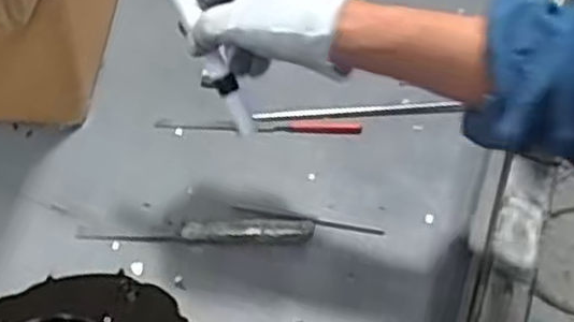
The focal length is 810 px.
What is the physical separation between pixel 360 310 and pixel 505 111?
219mm

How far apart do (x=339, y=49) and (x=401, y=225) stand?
227mm

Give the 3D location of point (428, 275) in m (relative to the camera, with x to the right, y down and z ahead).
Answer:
(0.106, 0.085, 0.619)

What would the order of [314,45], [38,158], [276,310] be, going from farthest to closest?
[38,158]
[276,310]
[314,45]

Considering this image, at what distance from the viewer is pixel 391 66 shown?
486 millimetres

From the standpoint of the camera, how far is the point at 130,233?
2.074 feet

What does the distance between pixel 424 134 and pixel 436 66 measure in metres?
0.230

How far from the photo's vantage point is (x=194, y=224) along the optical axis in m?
0.626

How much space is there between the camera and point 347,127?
27.89 inches

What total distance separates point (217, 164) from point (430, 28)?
0.839 feet

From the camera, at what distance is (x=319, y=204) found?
2.181 feet

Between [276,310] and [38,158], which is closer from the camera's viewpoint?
[276,310]

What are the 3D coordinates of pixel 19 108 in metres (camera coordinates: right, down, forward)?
(-0.219, -0.044, 0.666)

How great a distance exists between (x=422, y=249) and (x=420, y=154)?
0.098 metres

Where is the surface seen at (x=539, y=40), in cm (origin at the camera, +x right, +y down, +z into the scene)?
(14.0, -6.7, 44.3)

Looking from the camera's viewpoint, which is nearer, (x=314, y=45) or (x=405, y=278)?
(x=314, y=45)

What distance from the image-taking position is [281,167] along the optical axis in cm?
67.6

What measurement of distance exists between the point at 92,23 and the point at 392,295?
16.51 inches

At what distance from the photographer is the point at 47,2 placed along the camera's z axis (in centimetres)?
56.3

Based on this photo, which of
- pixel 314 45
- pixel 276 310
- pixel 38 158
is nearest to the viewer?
pixel 314 45

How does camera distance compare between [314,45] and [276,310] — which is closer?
[314,45]

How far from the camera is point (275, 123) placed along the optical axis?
70.1 centimetres

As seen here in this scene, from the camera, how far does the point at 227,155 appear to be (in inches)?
26.55
